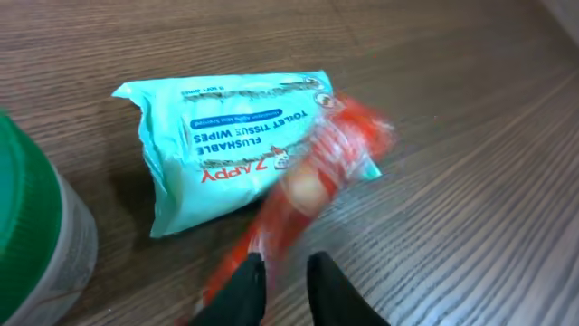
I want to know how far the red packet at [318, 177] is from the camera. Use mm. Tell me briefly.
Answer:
The z-distance from the camera to the red packet at [318, 177] is 139 millimetres.
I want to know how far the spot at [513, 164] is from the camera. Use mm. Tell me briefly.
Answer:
The z-distance from the camera to the spot at [513, 164] is 288 millimetres.
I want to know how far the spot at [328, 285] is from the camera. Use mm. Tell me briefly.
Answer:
The z-distance from the camera to the spot at [328, 285] is 71 millimetres.
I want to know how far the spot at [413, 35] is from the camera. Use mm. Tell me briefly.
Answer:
The z-distance from the camera to the spot at [413, 35] is 307 millimetres.
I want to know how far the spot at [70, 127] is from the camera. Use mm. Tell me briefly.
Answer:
The z-distance from the camera to the spot at [70, 127] is 144 millimetres.
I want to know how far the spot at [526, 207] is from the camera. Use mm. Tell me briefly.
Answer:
The z-distance from the camera to the spot at [526, 207] is 269 millimetres.
